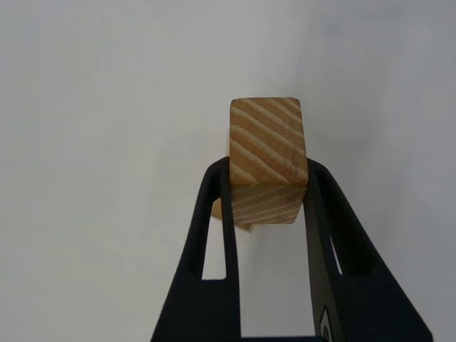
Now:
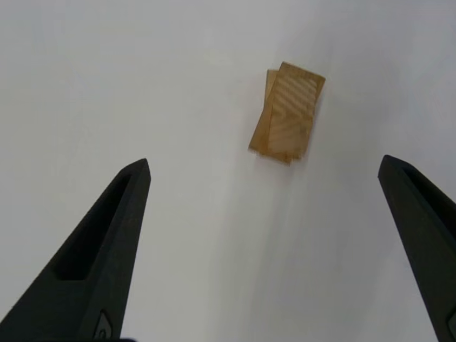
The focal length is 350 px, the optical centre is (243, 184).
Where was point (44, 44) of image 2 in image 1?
out of view
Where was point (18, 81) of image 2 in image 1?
out of view
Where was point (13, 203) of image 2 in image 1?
out of view
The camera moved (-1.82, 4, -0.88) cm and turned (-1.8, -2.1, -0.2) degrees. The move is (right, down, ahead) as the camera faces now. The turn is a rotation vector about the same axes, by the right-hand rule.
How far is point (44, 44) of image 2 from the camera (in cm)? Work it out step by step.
In image 1: out of view, so can't triangulate
Depth ~ 28.0 cm
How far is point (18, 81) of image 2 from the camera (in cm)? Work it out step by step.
In image 1: out of view, so can't triangulate
Depth ~ 28.7 cm
